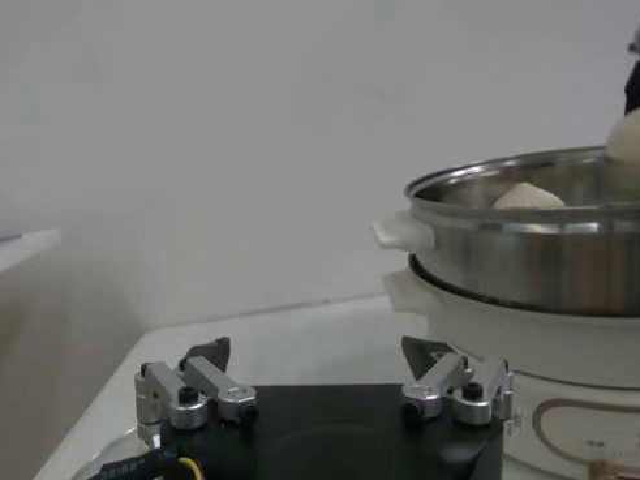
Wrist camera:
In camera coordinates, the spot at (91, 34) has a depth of 61.2 centimetres.
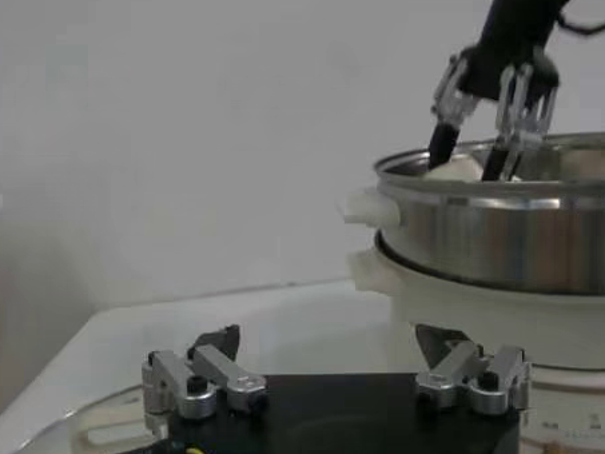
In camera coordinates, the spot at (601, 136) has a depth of 45.0 centimetres.
